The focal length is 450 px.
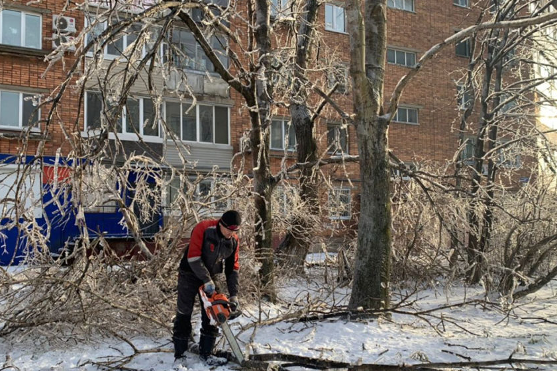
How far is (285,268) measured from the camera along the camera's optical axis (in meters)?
8.54

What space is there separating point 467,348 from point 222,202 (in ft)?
14.0

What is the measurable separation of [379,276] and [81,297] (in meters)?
3.73

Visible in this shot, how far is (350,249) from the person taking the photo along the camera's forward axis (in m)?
8.91

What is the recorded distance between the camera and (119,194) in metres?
6.25

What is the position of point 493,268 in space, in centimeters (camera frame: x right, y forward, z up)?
(355, 764, -138)

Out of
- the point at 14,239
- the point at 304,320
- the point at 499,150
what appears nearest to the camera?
the point at 304,320

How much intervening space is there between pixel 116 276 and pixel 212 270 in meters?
2.24

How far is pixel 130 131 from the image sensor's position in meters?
15.8

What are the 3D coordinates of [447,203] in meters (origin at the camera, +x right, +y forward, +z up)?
(2.81, 7.70, -0.30)

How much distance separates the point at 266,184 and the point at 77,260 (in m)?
3.03

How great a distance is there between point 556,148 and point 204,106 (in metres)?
11.7

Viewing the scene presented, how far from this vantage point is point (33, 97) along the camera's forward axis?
496 centimetres

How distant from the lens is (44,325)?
5069 millimetres

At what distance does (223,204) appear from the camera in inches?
307

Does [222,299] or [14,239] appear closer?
[222,299]

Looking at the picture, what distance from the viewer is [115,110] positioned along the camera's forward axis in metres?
4.88

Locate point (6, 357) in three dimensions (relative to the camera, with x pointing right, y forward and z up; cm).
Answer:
(-272, 438, -173)

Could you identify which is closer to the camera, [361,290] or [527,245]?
[361,290]

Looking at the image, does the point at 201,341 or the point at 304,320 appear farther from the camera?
the point at 304,320

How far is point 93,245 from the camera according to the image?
601 centimetres

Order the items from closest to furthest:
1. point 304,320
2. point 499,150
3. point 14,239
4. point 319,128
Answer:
1. point 304,320
2. point 499,150
3. point 14,239
4. point 319,128

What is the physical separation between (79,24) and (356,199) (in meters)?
11.9
